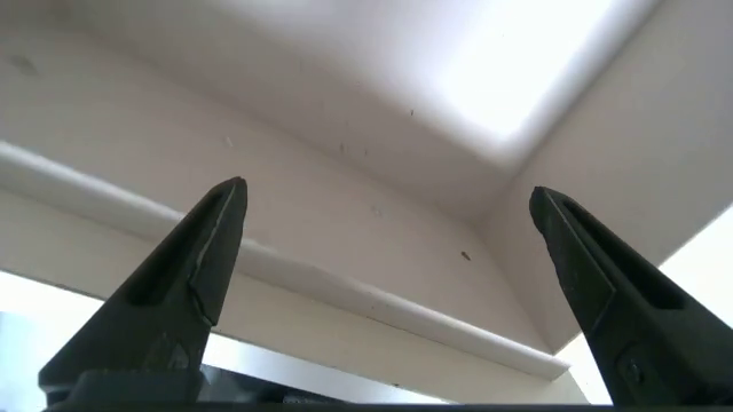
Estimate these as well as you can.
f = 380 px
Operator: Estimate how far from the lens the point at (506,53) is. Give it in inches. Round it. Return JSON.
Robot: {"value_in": 10}
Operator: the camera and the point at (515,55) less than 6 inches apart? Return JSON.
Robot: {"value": false}
